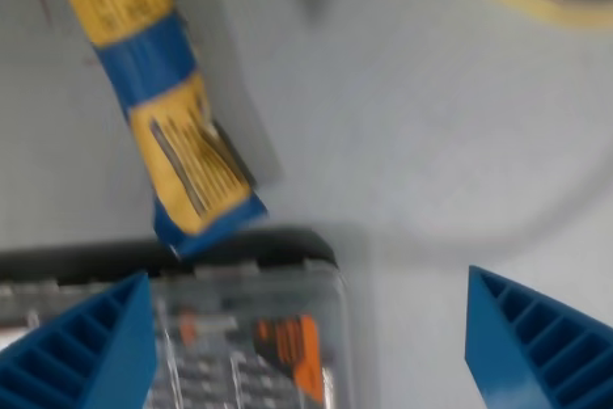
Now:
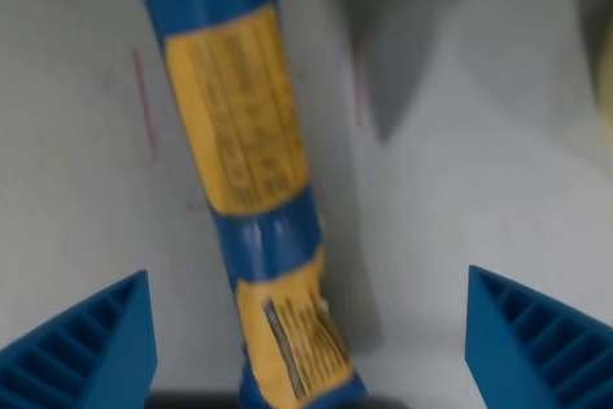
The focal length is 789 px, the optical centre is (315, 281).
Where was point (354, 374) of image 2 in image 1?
[251, 193]
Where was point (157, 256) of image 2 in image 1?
[69, 114]
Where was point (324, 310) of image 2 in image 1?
[211, 133]
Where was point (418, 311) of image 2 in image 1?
[308, 138]
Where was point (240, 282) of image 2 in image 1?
[129, 111]
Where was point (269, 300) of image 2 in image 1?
[153, 121]
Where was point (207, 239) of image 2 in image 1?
[108, 92]
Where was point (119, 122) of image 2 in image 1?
out of view
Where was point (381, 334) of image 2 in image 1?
[280, 165]
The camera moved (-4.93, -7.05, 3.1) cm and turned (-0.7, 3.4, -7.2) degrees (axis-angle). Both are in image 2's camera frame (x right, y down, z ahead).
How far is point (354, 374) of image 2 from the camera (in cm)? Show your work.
In image 1: (251, 193)
Lens distortion: small
Without the rotation = (251, 193) rotated by (0.7, -3.4, 7.2) degrees = (216, 172)
Parallax in y = 172 - 374 = -202 px
Pixels from centre = 172 - 281 = -109 px
Depth = (focal length * move down - pixels from centre * move ahead) / parallax = (789 * (-7.05) - (-109) * 3.1) / (-202) = (-5562.45 - (-337.9)) / (-202) = -5224.55 / (-202) = 25.9 cm
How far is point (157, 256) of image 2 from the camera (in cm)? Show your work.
In image 1: (69, 114)
Lens distortion: small
Without the rotation = (69, 114) rotated by (0.7, -3.4, 7.2) degrees = (40, 67)
Parallax in y = 67 - 256 = -189 px
Pixels from centre = 67 - 281 = -214 px
Depth = (focal length * move down - pixels from centre * move ahead) / parallax = (789 * (-7.05) - (-214) * 3.1) / (-189) = (-5562.45 - (-663.4)) / (-189) = -4899.05 / (-189) = 25.9 cm
